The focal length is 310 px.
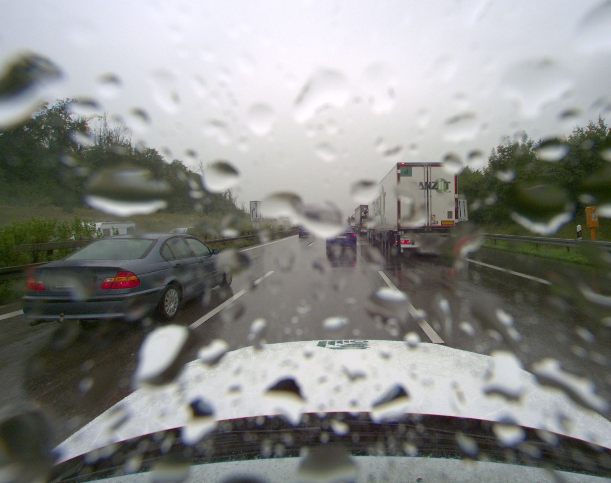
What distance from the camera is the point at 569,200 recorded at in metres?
17.3

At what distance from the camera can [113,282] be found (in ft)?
14.3

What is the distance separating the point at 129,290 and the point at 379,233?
34.0ft

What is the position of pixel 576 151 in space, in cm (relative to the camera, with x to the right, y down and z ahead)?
(1520, -495, 1574)

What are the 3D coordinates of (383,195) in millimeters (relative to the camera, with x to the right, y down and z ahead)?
(3390, -1943, 13034)

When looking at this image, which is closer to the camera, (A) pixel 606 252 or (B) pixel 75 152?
(A) pixel 606 252

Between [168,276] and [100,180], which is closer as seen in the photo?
[168,276]

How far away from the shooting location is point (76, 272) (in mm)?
4342

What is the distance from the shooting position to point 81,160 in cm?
6691

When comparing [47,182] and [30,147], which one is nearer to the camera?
[47,182]

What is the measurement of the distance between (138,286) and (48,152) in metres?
85.0

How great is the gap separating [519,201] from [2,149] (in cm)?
9860

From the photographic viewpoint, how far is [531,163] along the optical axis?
21.1m

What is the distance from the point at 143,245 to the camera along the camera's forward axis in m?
5.09

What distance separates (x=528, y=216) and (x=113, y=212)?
62.6 metres

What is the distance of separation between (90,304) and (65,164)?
8235 cm

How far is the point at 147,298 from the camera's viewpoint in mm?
4584

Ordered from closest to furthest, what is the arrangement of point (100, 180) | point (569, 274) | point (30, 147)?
1. point (569, 274)
2. point (100, 180)
3. point (30, 147)

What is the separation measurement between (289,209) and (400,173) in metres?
19.8

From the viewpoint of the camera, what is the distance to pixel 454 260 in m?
27.7

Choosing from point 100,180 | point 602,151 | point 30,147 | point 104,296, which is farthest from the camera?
point 30,147

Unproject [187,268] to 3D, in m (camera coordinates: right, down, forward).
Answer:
(-2.04, 0.45, 5.88)

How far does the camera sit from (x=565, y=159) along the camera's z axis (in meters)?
17.1
